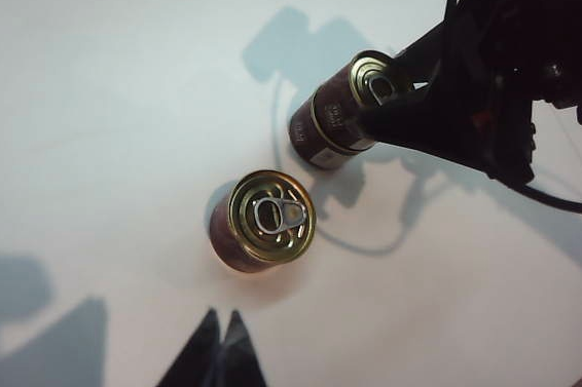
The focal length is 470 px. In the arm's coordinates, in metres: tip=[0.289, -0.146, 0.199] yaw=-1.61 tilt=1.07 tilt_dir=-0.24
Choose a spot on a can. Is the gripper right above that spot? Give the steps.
Can: pixel (262, 223)
Going straight down, the gripper lands at: (128, 376)
Offset right in the image ~ 0.055 m
Offset up in the image ~ 0.075 m
Image right, in the arm's axes = (cos(yaw), sin(yaw)) = (cos(-1.61), sin(-1.61)) = (-0.039, -0.999)
Image up, in the arm's axes = (-sin(yaw), cos(yaw)) = (0.999, -0.039)
Move = offset right * image right + offset up * image up = 0.055 * (-0.039, -0.999) + 0.075 * (0.999, -0.039) = (0.073, -0.058) m
New position = tip + move = (0.289, -0.146) + (0.073, -0.058) = (0.362, -0.204) m
Distance to move = sqrt(0.073**2 + (-0.058)**2) = 0.093 m
Lined up (within 0.02 m)? 0.093 >= 0.02, so no
